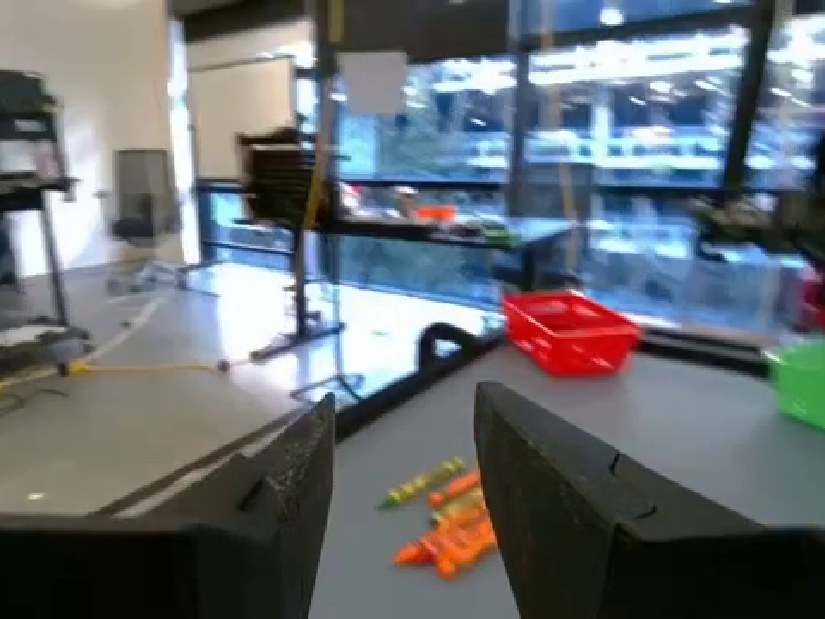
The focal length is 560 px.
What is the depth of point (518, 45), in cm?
317.0
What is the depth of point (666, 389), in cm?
59.5
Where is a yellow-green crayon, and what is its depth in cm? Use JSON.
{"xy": [432, 478], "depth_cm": 43.5}
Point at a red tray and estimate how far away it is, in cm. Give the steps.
Location: (576, 337)
Endpoints: (507, 334), (640, 334)
Apparent size = 640 - 507 = 133 px
Actual size: about 15.1 cm
Depth = focal length * actual size / apparent size = 560 * 15.1 / 133 = 63.6 cm
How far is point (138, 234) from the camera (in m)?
4.213
